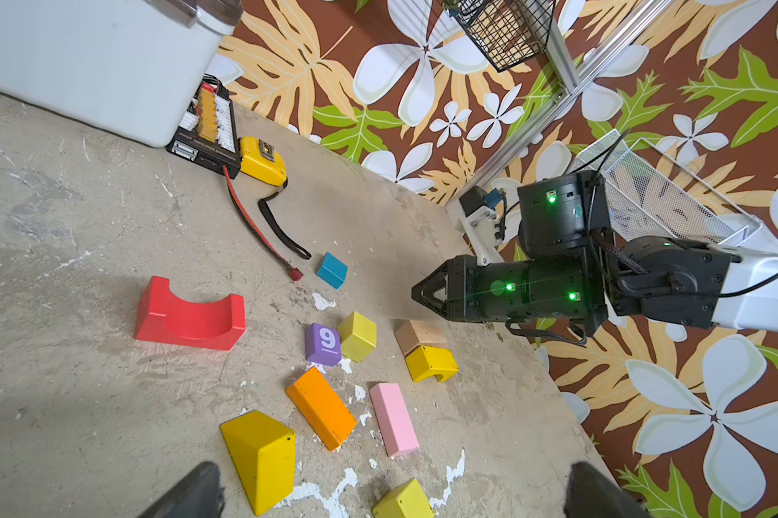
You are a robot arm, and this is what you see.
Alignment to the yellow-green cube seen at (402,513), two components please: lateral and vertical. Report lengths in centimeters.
right 0.8, then down 16.3
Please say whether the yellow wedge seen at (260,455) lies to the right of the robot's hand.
no
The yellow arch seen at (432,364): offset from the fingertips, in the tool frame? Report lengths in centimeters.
right 4.7, then down 16.3, then forward 25.3
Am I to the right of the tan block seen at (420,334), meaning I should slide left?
no
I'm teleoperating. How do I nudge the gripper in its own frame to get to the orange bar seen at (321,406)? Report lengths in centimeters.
left 5.4, then down 11.6, then forward 14.6
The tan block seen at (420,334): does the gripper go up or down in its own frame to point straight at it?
down
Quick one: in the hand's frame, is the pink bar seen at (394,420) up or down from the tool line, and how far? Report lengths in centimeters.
down 16.1
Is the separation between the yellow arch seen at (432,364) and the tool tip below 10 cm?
no
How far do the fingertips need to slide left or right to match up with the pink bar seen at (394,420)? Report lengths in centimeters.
right 0.4
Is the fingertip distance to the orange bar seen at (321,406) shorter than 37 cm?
yes
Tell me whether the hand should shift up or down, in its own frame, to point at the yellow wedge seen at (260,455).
down
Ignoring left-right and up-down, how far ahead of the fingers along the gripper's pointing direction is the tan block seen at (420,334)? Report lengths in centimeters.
28.0
